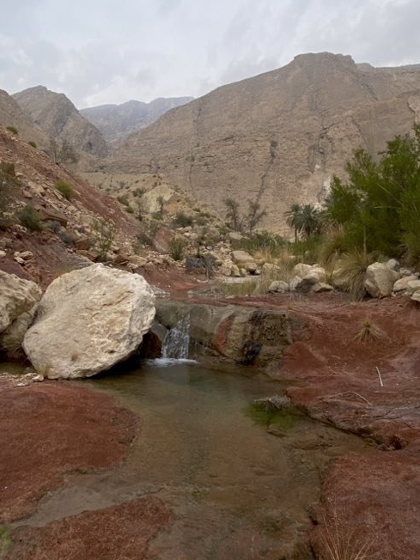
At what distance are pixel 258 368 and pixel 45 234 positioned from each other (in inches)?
361

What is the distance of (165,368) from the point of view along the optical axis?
773 centimetres

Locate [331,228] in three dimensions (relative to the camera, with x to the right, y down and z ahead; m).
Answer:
(4.47, -1.91, 14.85)

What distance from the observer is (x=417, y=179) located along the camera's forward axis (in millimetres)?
9882

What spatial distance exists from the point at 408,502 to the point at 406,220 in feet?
26.9

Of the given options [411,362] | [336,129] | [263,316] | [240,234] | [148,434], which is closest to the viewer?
[148,434]

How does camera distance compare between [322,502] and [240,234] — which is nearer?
[322,502]

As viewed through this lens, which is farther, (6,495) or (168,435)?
(168,435)

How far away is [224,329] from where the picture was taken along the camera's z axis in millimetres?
8721

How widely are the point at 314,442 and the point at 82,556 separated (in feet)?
8.81

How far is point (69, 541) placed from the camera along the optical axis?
2595mm

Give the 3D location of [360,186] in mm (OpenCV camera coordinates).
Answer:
(4403, -2745, 11716)

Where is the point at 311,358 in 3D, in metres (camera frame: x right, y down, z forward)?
(1.83, 1.39, 7.38)

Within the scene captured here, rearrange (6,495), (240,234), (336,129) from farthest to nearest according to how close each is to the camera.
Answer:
(336,129) > (240,234) > (6,495)

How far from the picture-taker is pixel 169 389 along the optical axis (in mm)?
6353

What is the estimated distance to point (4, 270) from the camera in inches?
401

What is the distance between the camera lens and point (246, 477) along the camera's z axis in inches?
145

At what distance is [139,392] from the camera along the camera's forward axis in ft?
19.9

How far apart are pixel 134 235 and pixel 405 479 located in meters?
19.8

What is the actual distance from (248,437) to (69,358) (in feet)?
10.9

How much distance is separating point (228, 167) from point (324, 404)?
68.6 metres

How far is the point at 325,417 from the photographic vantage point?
496 centimetres

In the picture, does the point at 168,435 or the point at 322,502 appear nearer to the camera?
the point at 322,502
